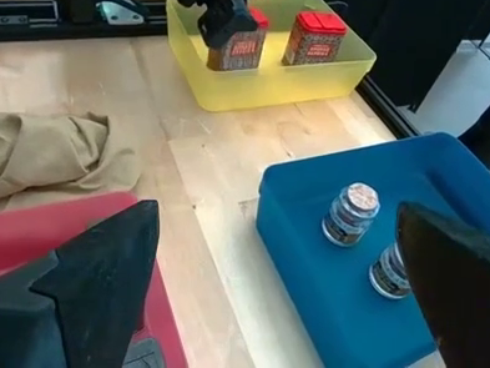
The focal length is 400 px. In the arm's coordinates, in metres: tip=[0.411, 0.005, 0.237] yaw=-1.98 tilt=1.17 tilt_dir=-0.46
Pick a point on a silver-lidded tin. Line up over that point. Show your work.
Silver-lidded tin: pixel (352, 213)
Spot straight below the gripper: below the picture
Error right in the picture ≈ 0.121 m
Error up in the picture ≈ 0.159 m
Picture right, in the arm's axes = (cos(yaw), sin(yaw)) = (cos(-1.98), sin(-1.98)) = (-0.398, -0.917)
Picture up, in the arm's axes = (-sin(yaw), cos(yaw)) = (0.917, -0.398)
Move = error right × picture right + error up × picture up = 0.121 × (-0.398, -0.917) + 0.159 × (0.917, -0.398) = (0.098, -0.174) m
Target = tip + move = (0.411, 0.005) + (0.098, -0.174) = (0.509, -0.169) m
Distance to move = √(0.098² + (-0.174)²) = 0.200 m
Lined up already (within 0.02 m)? 0.200 ≥ 0.02, so no
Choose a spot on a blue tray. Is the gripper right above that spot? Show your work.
Blue tray: pixel (368, 329)
Spot straight below the gripper: below the picture
Error right in the picture ≈ 0.137 m
Error up in the picture ≈ 0.075 m
Picture right, in the arm's axes = (cos(yaw), sin(yaw)) = (cos(-1.98), sin(-1.98)) = (-0.398, -0.917)
Picture up, in the arm's axes = (-sin(yaw), cos(yaw)) = (0.917, -0.398)
Move = error right × picture right + error up × picture up = 0.137 × (-0.398, -0.917) + 0.075 × (0.917, -0.398) = (0.014, -0.155) m
Target = tip + move = (0.411, 0.005) + (0.014, -0.155) = (0.425, -0.150) m
Distance to move = √(0.014² + (-0.155)²) = 0.156 m
Lined up (within 0.02 m)? 0.156 ≥ 0.02, so no
